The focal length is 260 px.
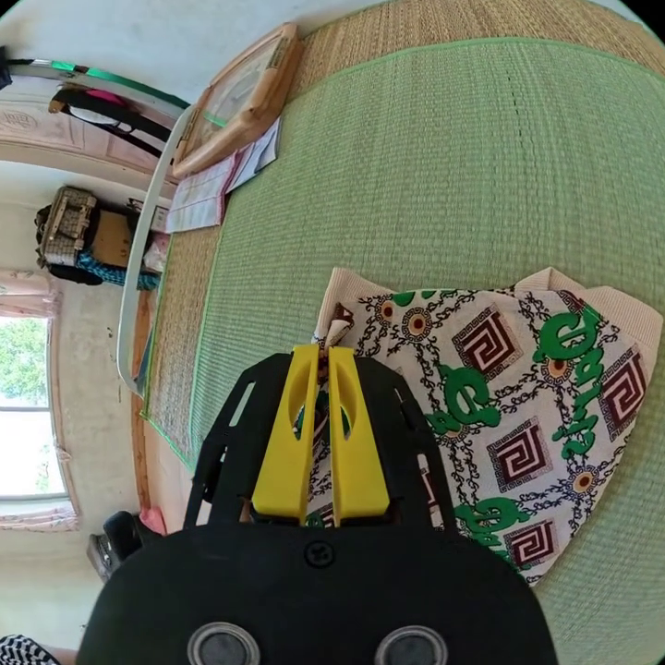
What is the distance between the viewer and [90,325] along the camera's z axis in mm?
1980

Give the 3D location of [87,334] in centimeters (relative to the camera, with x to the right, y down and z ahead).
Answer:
(-261.4, -4.2, 198.0)

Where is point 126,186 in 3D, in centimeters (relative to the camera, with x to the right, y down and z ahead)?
(-149.8, -114.4, 137.2)

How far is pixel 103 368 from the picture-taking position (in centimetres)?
222.1

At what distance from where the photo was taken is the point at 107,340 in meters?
2.179

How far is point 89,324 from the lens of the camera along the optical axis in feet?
6.455

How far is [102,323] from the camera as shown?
208.2 centimetres

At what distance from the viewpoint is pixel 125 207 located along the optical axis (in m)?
1.674

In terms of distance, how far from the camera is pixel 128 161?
1.195 m

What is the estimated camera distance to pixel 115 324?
2.175m

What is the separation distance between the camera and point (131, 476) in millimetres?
2656

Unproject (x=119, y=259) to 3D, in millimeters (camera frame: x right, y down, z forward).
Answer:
(-1835, -682, 1732)
